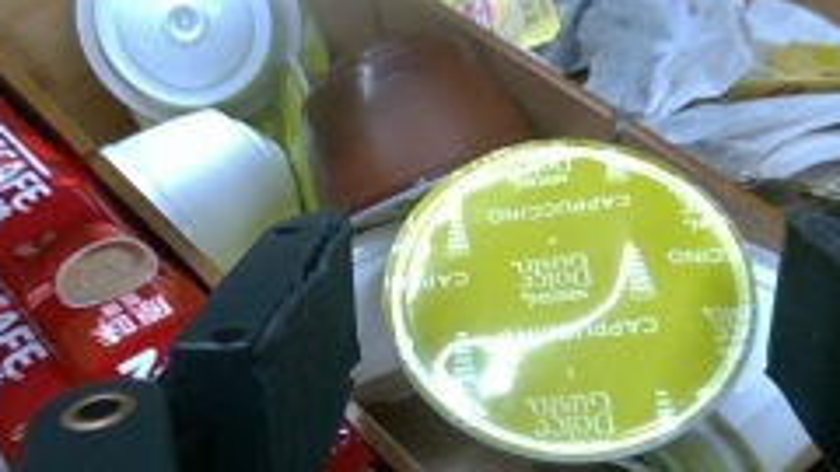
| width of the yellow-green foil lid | 0.050 m |
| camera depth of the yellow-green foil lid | 0.108 m |
